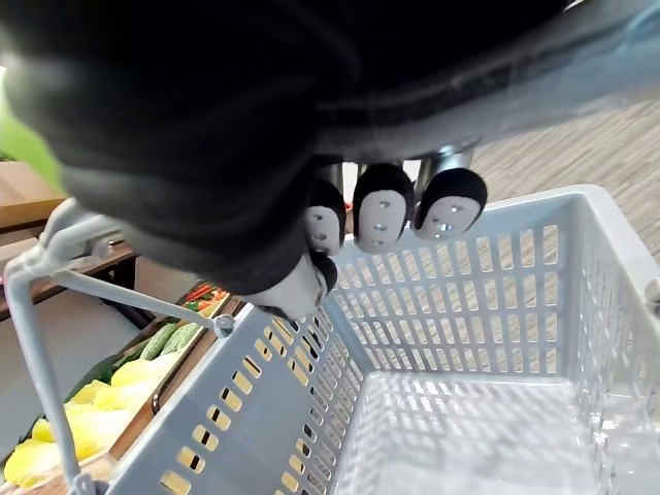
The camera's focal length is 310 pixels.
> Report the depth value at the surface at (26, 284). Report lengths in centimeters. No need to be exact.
Roughly 21 cm.
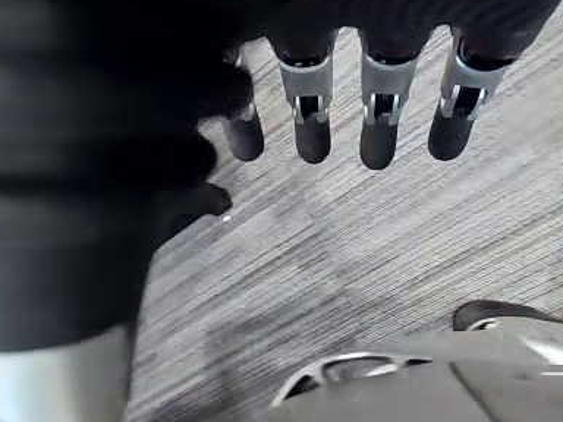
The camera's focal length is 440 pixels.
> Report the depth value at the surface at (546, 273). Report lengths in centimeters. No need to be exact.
Roughly 50 cm.
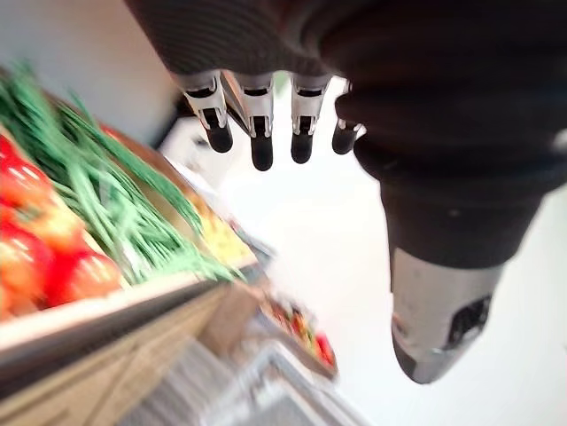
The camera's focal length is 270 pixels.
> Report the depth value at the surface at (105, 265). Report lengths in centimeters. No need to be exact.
Roughly 22 cm.
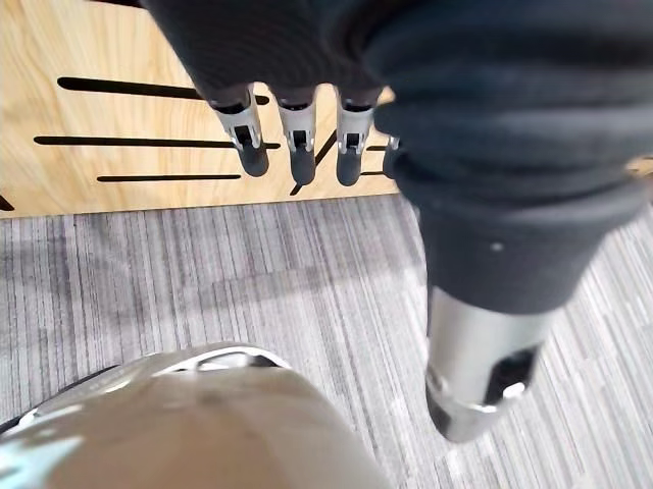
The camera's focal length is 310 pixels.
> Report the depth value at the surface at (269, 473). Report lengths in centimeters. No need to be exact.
Roughly 11 cm.
